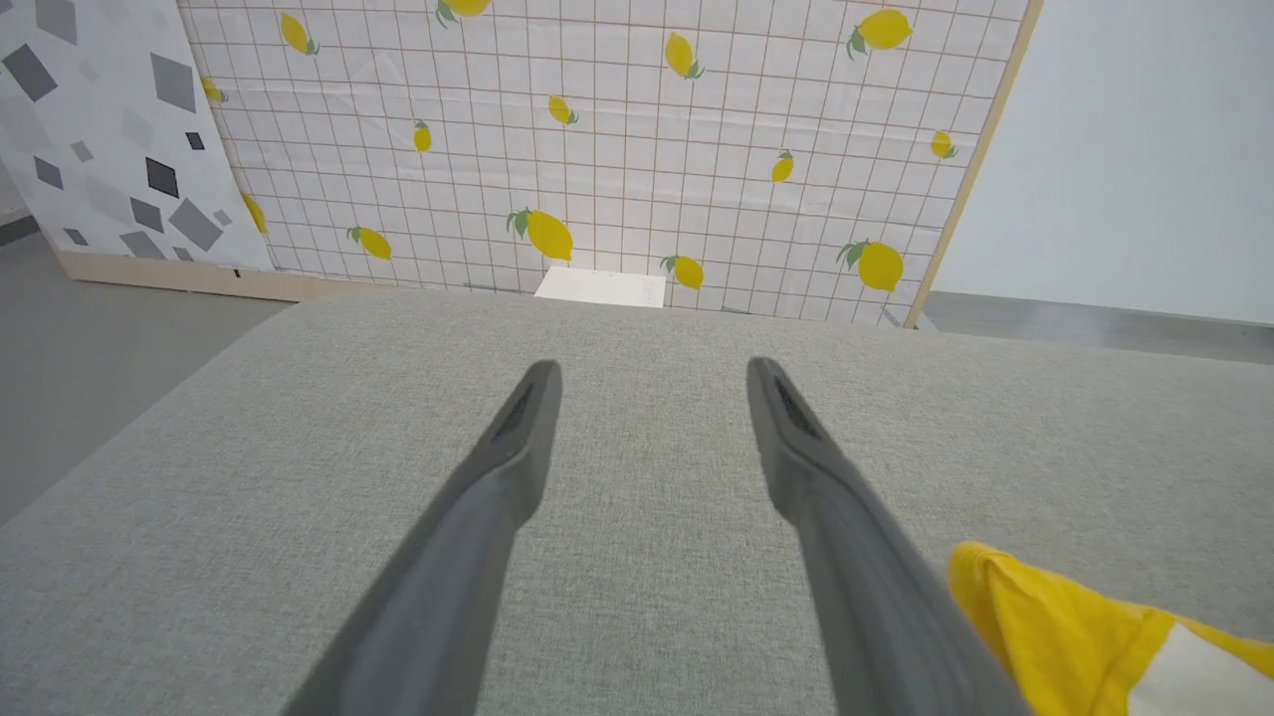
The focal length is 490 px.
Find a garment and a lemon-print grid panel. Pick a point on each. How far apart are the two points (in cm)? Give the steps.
Garment: at (1036, 617), depth ~ 16.1 cm
Lemon-print grid panel: at (616, 128), depth ~ 77.3 cm
Difference across the image ~ 46.6 cm
Depth difference = 77.3 - 16.1 = 61.2 cm
Total distance = sqrt(difference across the image**2 + depth difference**2) = sqrt(46.6**2 + 61.2**2) = 76.9 cm
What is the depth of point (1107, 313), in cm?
105.2
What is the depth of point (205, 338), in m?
0.942
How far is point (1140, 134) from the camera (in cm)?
84.5
